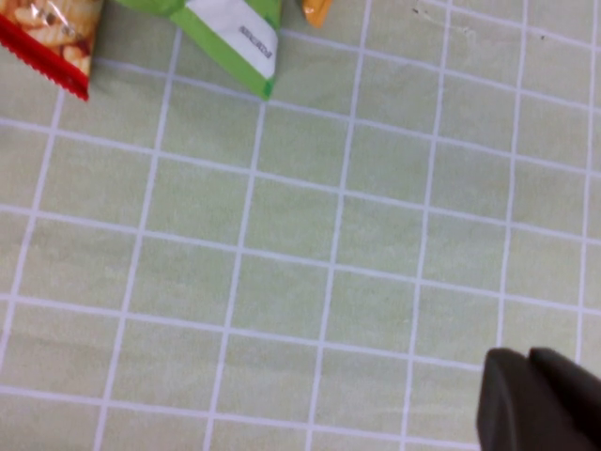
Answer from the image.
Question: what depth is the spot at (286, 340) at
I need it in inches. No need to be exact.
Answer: 11 inches.

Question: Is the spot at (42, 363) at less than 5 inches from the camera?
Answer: No.

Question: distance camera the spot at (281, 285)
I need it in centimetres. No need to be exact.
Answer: 28 centimetres.

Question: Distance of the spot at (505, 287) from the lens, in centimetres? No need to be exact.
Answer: 31 centimetres.

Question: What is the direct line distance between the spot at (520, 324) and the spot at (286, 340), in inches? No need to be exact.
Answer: 5 inches.

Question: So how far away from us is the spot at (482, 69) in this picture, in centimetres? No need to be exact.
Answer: 32 centimetres.

